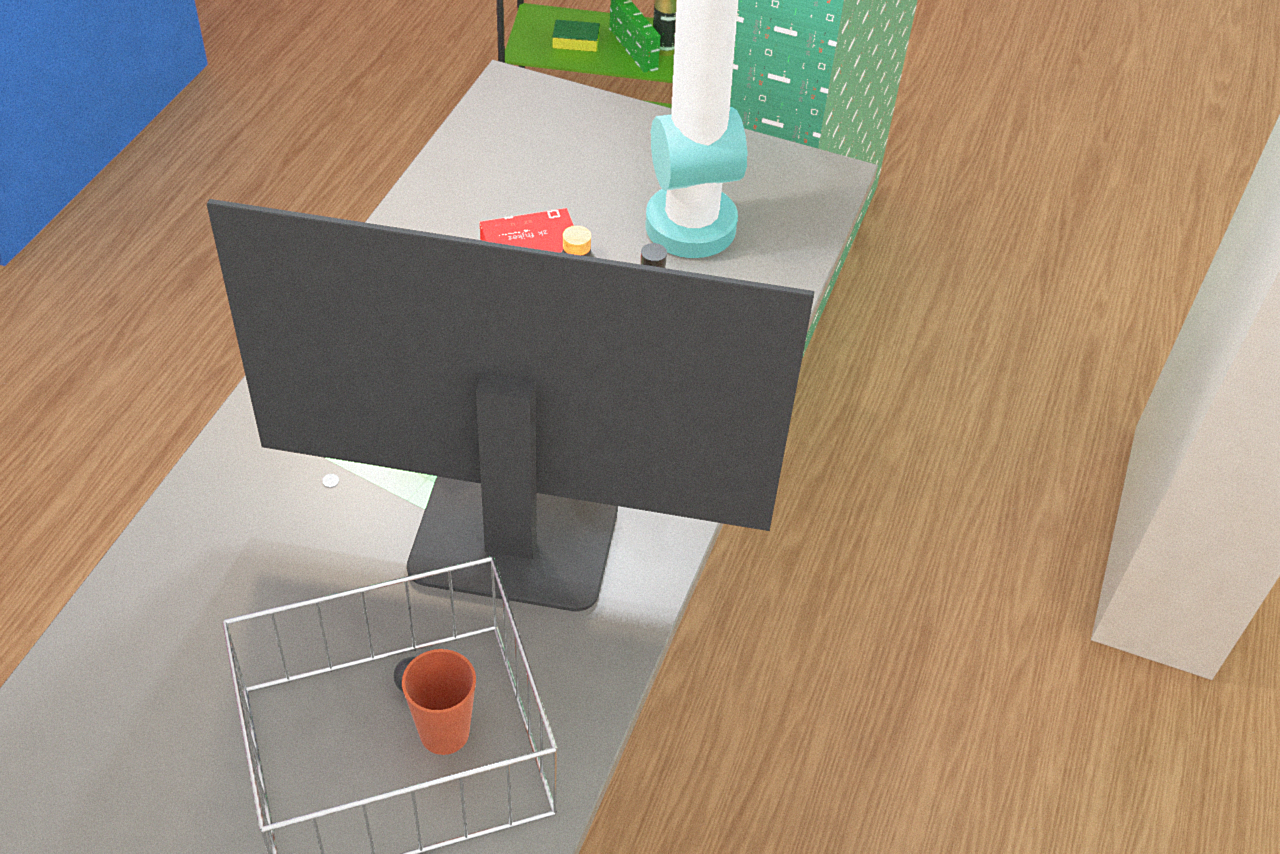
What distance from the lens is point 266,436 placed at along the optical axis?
1.62 meters

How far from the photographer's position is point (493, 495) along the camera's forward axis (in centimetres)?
159.0

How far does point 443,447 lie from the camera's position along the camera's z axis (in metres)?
1.58

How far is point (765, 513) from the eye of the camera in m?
1.58

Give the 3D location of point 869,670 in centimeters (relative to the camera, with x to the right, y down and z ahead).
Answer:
(41.8, 44.3, 267.6)

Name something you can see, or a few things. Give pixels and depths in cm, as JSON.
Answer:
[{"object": "monitor", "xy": [514, 386], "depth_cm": 147.4}]

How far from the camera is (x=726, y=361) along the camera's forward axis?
4.635 ft

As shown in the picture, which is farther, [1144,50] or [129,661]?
[1144,50]

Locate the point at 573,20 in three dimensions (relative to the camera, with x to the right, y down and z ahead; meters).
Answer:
(-0.160, -0.979, 3.541)

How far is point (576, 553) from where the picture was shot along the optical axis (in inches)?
65.94

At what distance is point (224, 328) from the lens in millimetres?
3163

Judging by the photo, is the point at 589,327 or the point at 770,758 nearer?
the point at 589,327

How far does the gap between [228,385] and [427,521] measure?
1.50 metres

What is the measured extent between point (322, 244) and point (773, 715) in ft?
4.91

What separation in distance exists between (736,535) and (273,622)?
1497 millimetres

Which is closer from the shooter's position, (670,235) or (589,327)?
(589,327)

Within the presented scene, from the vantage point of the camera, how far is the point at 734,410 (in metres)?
1.46

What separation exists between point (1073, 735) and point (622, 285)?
5.319ft
